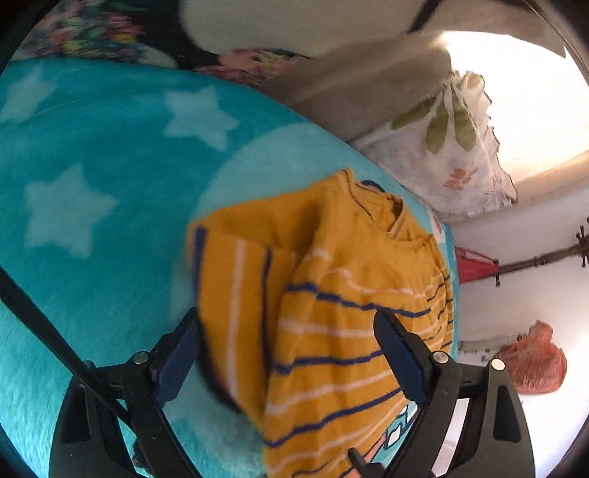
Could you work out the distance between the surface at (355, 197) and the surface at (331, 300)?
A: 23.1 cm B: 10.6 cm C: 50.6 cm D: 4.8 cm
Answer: B
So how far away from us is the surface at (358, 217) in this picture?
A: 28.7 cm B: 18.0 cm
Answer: B
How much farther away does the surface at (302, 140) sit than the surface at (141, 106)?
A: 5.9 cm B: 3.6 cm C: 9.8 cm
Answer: C
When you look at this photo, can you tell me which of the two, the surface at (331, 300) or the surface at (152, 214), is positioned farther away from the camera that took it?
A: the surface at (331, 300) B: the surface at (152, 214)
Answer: A
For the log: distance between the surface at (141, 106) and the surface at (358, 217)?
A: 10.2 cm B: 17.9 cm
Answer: B
